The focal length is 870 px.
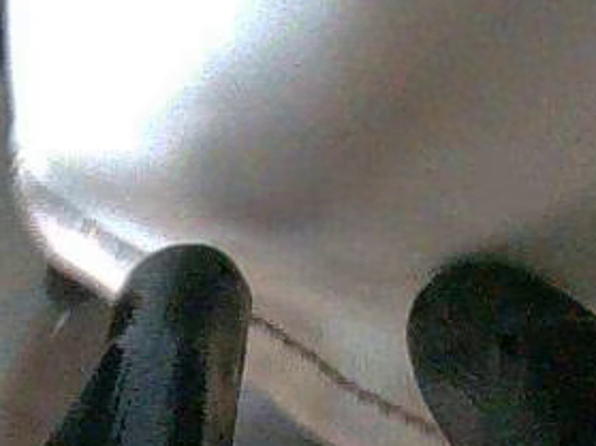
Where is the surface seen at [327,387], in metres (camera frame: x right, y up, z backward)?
(0.004, -0.024, -0.123)

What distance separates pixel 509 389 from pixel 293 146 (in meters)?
0.035

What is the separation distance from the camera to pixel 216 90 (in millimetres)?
94

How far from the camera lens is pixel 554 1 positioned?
7.1 cm

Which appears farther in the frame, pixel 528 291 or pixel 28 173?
pixel 28 173

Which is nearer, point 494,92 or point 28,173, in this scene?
point 494,92

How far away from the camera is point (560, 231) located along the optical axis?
0.089 metres

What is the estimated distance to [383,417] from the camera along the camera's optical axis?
0.404ft

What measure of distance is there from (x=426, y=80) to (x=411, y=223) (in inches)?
0.78

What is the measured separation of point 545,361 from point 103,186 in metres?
0.064

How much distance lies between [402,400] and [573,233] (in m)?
0.041

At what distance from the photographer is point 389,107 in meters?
0.086

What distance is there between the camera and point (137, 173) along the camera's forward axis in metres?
0.110

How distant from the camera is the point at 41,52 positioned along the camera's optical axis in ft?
0.347

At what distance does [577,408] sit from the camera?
0.070 metres

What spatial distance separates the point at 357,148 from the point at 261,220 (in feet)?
0.063

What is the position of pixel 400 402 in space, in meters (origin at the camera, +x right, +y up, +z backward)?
(0.014, -0.025, -0.120)

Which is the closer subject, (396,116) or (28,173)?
(396,116)

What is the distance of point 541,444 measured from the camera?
70mm

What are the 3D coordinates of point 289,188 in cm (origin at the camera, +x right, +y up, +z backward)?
(-0.1, 0.4, -10.0)

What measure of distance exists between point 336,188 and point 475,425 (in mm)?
30
